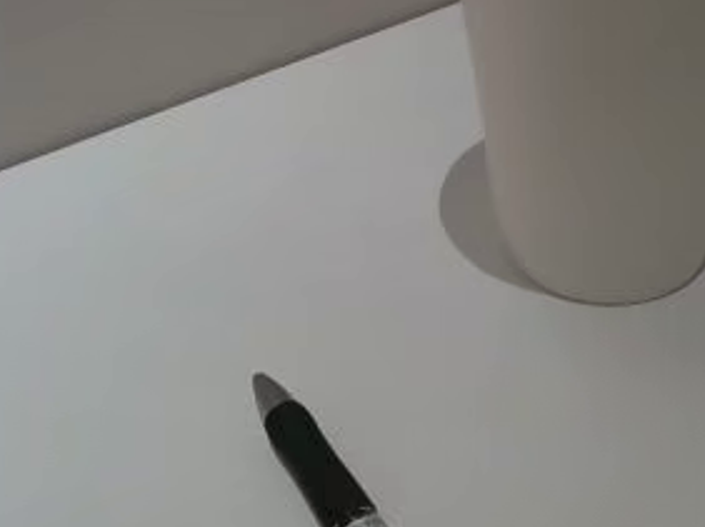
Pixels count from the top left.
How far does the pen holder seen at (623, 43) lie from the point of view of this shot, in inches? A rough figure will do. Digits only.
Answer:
8
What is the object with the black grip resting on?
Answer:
a flat white surface
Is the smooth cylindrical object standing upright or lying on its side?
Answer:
It is standing upright.
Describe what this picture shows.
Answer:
A pen with a black grip and grey tip lies on a white surface near a plain, pale cylindrical object that stands upright and casts a shadow.
